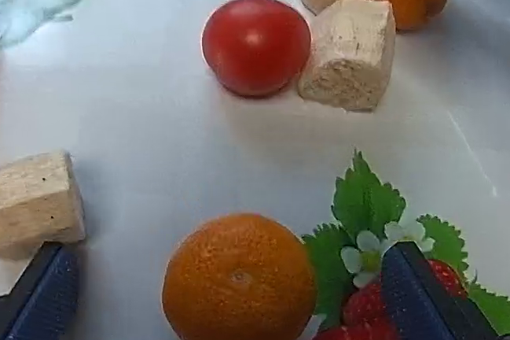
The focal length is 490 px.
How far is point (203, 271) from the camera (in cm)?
9.7
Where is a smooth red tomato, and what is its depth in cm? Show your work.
Location: (255, 42)
Edges: (202, 46), (310, 46)
Size in pixels = 310 - 202 = 108 px
Actual size ≈ 3.3 cm
Depth = focal length × actual size / size in pixels = 490 × 3.3 / 108 = 15.0 cm
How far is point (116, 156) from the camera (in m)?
0.141
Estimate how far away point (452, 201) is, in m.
0.145
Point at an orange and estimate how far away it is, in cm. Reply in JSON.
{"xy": [238, 287], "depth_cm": 9.4}
